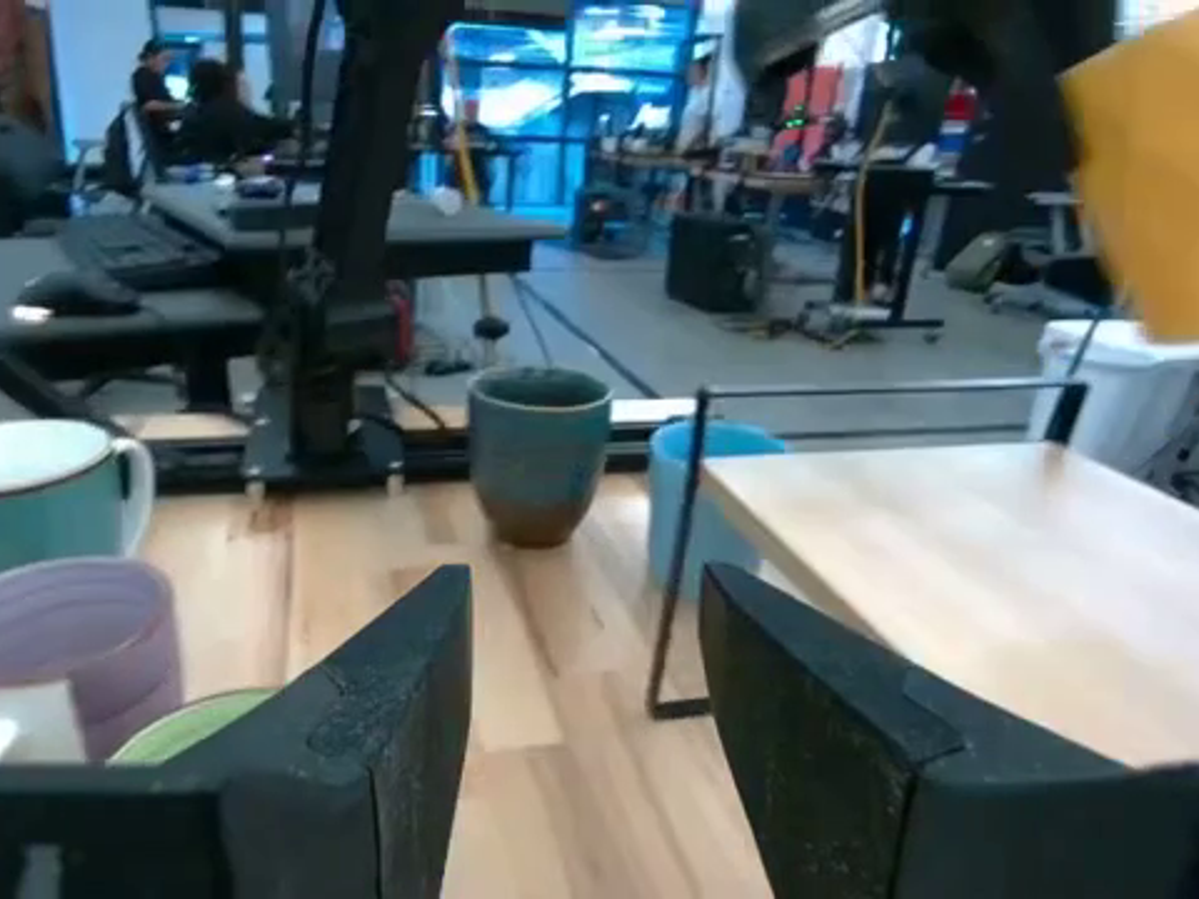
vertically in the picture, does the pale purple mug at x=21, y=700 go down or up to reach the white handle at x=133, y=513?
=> Up.
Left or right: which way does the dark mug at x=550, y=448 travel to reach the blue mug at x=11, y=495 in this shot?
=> Left.
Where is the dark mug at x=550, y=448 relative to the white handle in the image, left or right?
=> Right.
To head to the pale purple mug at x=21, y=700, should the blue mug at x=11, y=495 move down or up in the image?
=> Down.
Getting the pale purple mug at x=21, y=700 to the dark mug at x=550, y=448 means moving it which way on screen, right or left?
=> Right.
